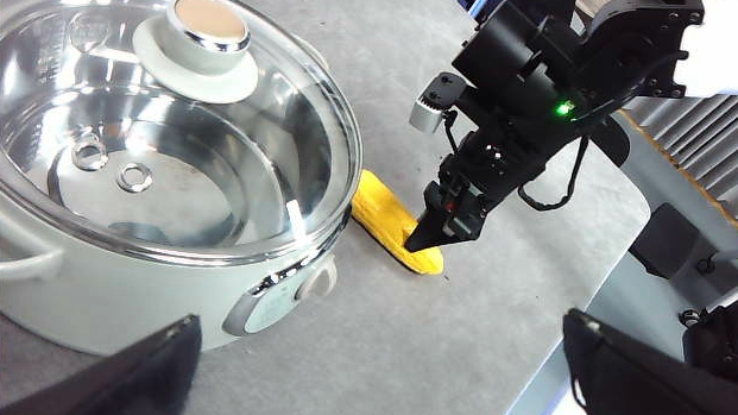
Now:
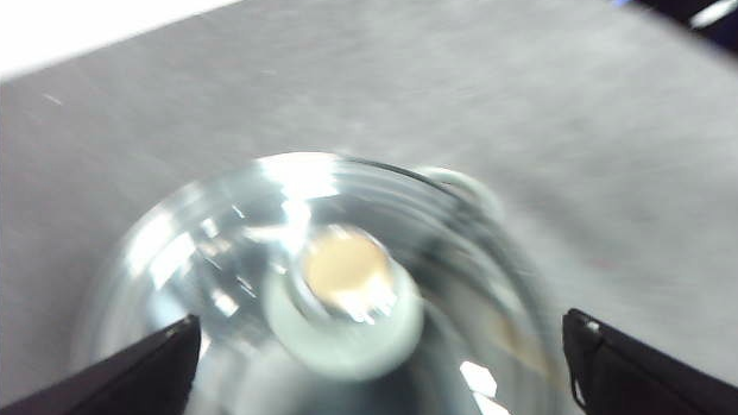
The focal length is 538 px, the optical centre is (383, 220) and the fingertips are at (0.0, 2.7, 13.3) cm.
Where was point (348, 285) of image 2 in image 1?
[208, 33]
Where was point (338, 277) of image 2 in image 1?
[202, 22]
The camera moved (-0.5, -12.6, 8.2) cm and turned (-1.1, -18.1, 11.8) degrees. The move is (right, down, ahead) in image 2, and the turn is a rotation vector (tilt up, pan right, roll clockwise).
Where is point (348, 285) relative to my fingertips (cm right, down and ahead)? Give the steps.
In image 1: (208, 33)
Lens distortion: small
Without the rotation = (208, 33) rotated by (1.1, 18.1, -11.8) degrees = (349, 54)
Parallax in y = 54 - 285 = -231 px
Pixels from centre = 54 - 220 = -166 px
Depth = (focal length · move down - pixels from centre · move ahead) / parallax = (538 · (-12.6) - (-166) · 8.2) / (-231) = (-6778.8 - (-1361.2)) / (-231) = -5417.6 / (-231) = 23.5 cm
Right of the camera = (x - centre x) · depth / focal length = (348 - 383) · 23.5 / 538 = -1.5 cm
Down from the camera = (y - centre y) · depth / focal length = (285 - 220) · 23.5 / 538 = 2.8 cm
Offset = (right, down, depth) - fingertips = (-1.5, 2.8, 23.5) - (0.0, 2.7, 13.3) = (-1.5, 0.1, 10.2) cm
If I closed now, would that point be between the fingertips? no
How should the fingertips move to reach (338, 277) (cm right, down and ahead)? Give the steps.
In image 1: (202, 22)
Lens distortion: small
Without the rotation = (202, 22) rotated by (1.1, 18.1, -11.8) degrees = (342, 45)
Parallax in y = 45 - 277 = -232 px
Pixels from centre = 45 - 220 = -175 px
Depth = (focal length · move down - pixels from centre · move ahead) / parallax = (538 · (-12.6) - (-175) · 8.2) / (-232) = (-6778.8 - (-1435)) / (-232) = -5343.8 / (-232) = 23.0 cm
Right of the camera = (x - centre x) · depth / focal length = (338 - 383) · 23.0 / 538 = -1.9 cm
Down from the camera = (y - centre y) · depth / focal length = (277 - 220) · 23.0 / 538 = 2.4 cm
Offset = (right, down, depth) - fingertips = (-1.9, 2.4, 23.0) - (0.0, 2.7, 13.3) = (-1.9, -0.3, 9.7) cm
If I closed now, would that point be between the fingertips? no
